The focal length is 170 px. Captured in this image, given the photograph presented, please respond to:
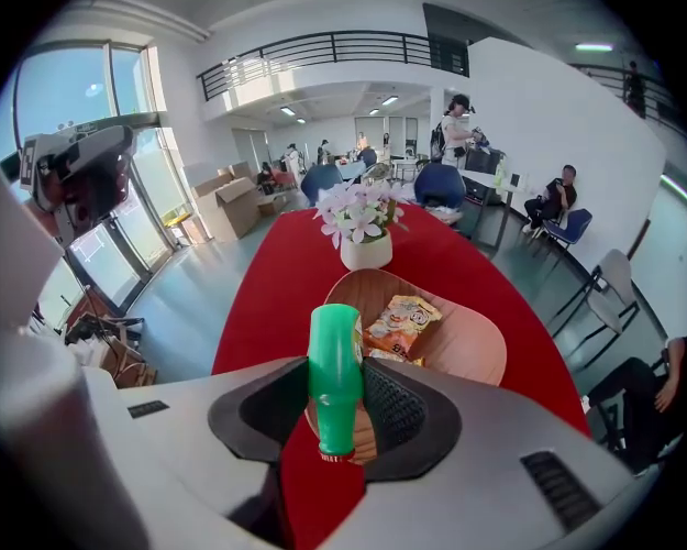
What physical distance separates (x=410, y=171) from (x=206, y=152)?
16.037 feet

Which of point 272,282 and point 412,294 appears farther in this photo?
point 272,282

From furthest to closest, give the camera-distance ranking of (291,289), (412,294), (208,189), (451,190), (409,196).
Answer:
(208,189) > (409,196) > (451,190) > (291,289) > (412,294)

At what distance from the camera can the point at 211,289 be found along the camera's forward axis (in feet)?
4.927

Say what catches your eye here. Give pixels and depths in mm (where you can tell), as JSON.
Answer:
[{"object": "wooden bowl", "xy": [474, 351], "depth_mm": 173}, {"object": "green bottle", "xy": [335, 372]}, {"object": "white vase", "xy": [366, 254], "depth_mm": 363}]

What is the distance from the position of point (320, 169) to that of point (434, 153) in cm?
137.1

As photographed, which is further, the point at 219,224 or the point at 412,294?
the point at 219,224

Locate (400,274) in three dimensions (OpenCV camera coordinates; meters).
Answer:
(0.133, -0.001, 0.376)

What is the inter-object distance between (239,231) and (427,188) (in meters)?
2.497

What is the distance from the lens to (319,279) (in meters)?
0.388

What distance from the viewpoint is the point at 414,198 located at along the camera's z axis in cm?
148.8

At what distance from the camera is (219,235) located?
7.325 ft

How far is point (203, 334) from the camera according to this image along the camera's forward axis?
3.636 feet

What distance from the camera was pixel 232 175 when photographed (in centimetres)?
242.2

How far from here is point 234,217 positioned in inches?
83.14

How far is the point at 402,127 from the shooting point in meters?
4.387

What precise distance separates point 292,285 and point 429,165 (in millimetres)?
1559

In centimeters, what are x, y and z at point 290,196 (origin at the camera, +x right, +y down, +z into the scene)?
(-128.0, -192.9, 374.7)
